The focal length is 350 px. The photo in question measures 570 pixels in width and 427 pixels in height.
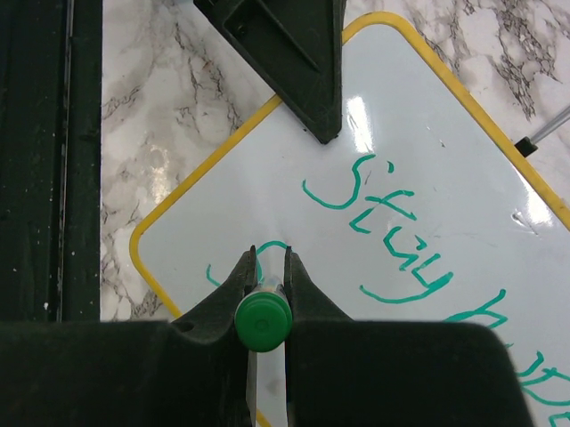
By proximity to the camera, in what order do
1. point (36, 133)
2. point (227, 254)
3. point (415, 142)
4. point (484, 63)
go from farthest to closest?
point (484, 63) > point (36, 133) > point (227, 254) > point (415, 142)

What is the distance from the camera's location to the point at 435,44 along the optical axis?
331mm

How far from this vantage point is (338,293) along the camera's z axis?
0.678 feet

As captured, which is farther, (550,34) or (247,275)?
(550,34)

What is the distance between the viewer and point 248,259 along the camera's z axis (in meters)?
0.135

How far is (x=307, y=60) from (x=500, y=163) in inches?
4.40

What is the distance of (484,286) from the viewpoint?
18.9 centimetres

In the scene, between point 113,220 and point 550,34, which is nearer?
point 113,220

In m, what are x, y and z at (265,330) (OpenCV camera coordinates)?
(-0.004, 0.020, 0.061)

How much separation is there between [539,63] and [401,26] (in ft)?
0.815

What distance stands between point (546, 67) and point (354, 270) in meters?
0.302

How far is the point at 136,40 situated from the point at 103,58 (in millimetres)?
33

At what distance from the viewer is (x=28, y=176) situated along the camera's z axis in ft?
0.900

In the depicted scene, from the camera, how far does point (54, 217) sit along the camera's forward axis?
0.270 m

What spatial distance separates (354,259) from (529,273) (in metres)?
0.091

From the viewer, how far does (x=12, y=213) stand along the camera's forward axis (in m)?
0.266

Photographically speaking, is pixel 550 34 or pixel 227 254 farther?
pixel 550 34

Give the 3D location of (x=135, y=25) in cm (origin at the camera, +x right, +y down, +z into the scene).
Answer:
(-13.9, -17.4, 31.6)

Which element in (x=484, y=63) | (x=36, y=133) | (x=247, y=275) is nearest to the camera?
(x=247, y=275)

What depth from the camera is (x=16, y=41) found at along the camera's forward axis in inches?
11.99

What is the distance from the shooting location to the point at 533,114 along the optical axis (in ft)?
1.041

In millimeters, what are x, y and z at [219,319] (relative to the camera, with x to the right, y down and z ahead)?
(-16, 24, 80)

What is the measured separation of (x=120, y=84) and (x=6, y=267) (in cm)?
17.1
